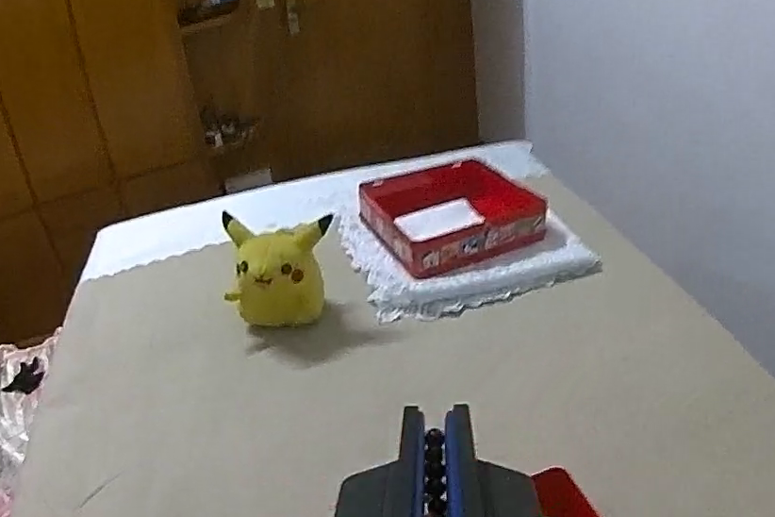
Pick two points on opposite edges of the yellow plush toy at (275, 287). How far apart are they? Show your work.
Real size ≈ 13.1 cm
Endpoints: (274, 325), (277, 231)
Size in pixels = √((277 - 274)² + (325 - 231)²) = 94 px
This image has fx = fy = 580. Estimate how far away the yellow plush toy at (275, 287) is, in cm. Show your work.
Distance from the camera = focal length × real size / size in pixels = 580 × 13.1 / 94 = 80.8 cm
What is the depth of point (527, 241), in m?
0.909
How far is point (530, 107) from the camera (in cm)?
238.7
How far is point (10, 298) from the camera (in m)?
2.022
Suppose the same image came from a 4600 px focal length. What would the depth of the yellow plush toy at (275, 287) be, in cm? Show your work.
Distance from the camera = focal length × real size / size in pixels = 4600 × 13.1 / 94 = 641.1 cm
